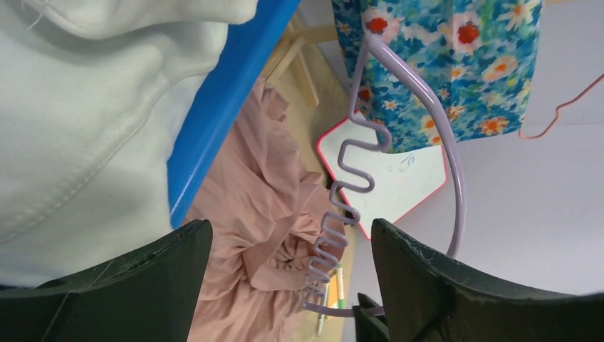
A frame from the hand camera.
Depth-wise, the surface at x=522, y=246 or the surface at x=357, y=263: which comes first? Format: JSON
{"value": "surface at x=522, y=246"}
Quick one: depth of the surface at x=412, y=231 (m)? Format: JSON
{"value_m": 0.894}
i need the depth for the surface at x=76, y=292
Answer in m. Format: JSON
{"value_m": 0.061}
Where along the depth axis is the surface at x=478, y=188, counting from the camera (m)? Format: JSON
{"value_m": 0.852}
